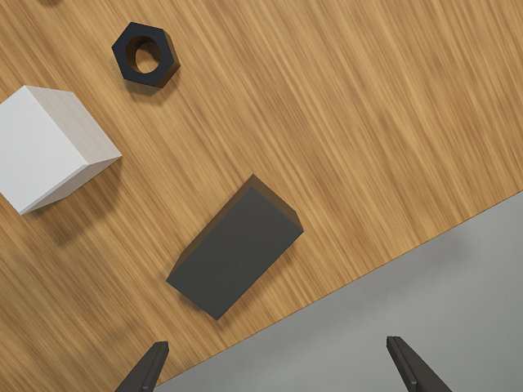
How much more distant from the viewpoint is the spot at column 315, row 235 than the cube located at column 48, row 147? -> 6.5 cm.
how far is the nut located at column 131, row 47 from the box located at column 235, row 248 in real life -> 13.5 cm.
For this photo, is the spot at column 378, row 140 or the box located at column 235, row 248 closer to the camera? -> The box located at column 235, row 248.
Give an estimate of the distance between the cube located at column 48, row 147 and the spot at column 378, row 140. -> 19.6 cm.
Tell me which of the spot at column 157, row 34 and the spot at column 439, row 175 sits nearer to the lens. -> The spot at column 157, row 34.
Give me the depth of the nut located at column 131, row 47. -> 20.4 cm.
